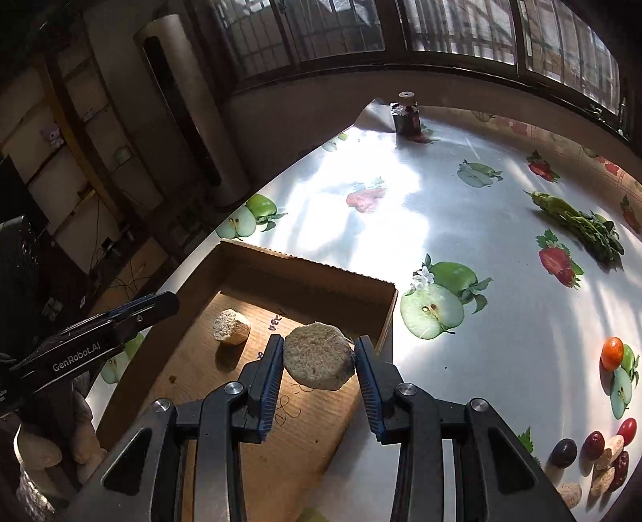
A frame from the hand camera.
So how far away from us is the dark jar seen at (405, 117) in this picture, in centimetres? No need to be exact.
About 40 cm
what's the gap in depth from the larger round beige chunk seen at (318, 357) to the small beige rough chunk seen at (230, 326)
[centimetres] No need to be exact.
About 10 cm
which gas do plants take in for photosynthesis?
carbon dioxide
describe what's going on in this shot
A black two-jaw gripper is at a round beige chunk over an open cardboard box, on a table with a fruit-print cover and some small produce on the right.
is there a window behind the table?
yes, along the back wall
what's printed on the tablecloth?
fruit, like green apples and strawberries
